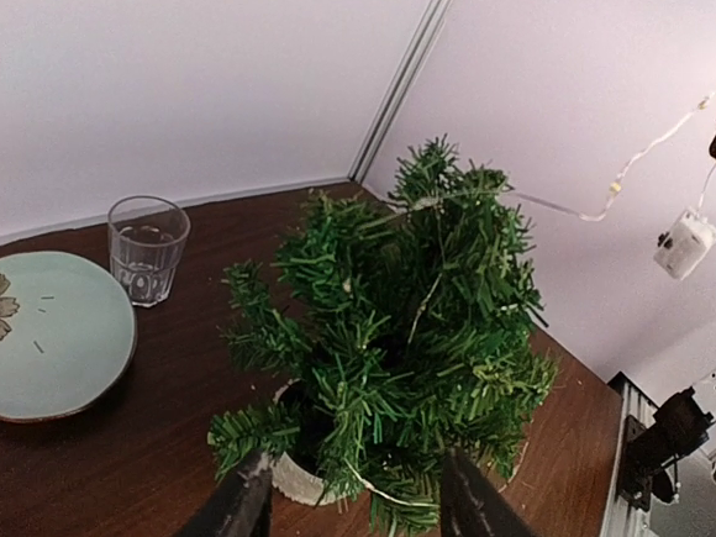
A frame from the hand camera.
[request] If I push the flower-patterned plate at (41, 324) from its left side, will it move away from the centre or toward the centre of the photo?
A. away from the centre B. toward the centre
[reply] B
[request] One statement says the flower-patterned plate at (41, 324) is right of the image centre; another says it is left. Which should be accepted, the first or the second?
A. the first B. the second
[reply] B
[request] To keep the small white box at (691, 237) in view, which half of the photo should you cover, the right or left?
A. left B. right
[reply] A
